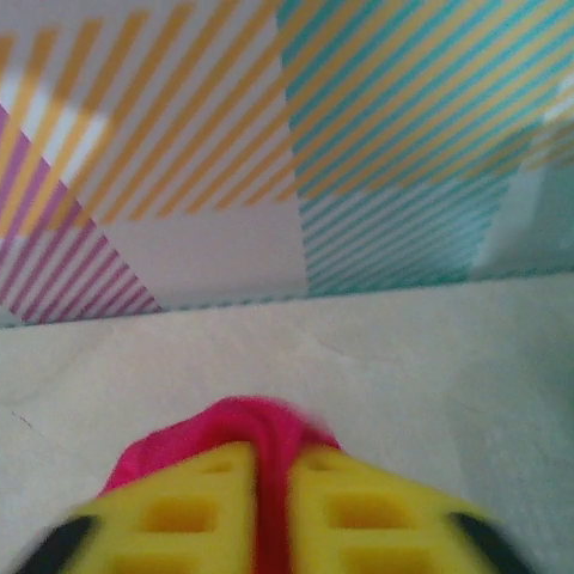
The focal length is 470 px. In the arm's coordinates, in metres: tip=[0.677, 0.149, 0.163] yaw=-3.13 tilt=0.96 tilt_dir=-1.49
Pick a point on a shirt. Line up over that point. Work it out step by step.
Shirt: pixel (233, 425)
Spot straight below the gripper: (271, 465)
Gap right in the image: about -0.008 m
Gap up in the image: about 0.009 m
Image right, in the arm's axes = (cos(yaw), sin(yaw)) = (cos(-3.13), sin(-3.13)) = (-1.000, -0.012)
Image up, in the arm's axes = (-sin(yaw), cos(yaw)) = (0.012, -1.000)
Move = gap right * image right + gap up * image up = -0.008 * (-1.000, -0.012) + 0.009 * (0.012, -1.000) = (0.008, -0.009) m
New position = tip + move = (0.677, 0.149) + (0.008, -0.009) = (0.685, 0.140) m
Length of the move = sqrt(0.008^2 + (-0.009)^2) = 0.012 m
Lined up before the move (within 0.02 m)? 0.012 < 0.02, so yes
